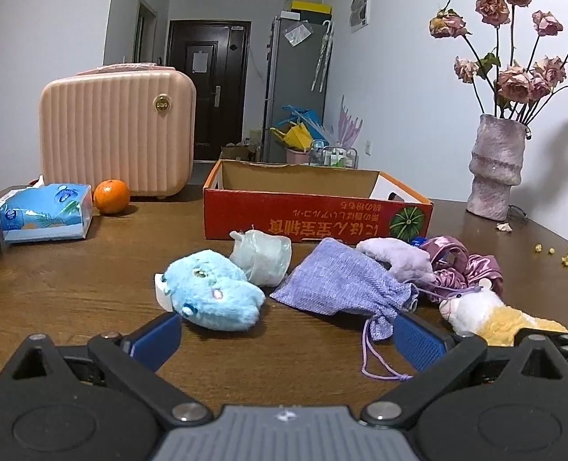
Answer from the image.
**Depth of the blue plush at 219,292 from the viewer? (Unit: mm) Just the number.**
261

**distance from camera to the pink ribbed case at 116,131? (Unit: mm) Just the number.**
511

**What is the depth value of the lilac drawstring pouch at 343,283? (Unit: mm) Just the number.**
295

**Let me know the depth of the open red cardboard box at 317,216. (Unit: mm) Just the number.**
439

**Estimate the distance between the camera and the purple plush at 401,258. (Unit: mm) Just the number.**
301

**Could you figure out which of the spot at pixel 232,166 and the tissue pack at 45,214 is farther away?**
spot at pixel 232,166

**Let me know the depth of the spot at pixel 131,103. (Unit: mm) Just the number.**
498

